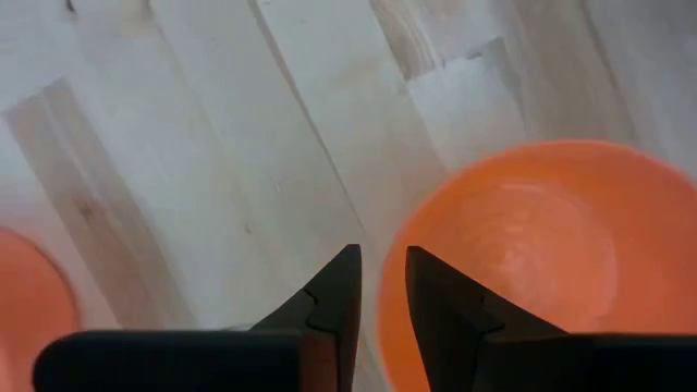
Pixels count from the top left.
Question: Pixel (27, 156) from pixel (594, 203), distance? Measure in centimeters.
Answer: 26 cm

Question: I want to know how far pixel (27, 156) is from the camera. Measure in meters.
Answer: 0.17 m

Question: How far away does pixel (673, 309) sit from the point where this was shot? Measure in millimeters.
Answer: 148 mm

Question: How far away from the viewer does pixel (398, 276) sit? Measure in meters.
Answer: 0.16 m

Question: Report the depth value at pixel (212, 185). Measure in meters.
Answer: 0.16 m

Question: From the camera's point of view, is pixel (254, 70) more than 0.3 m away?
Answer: no

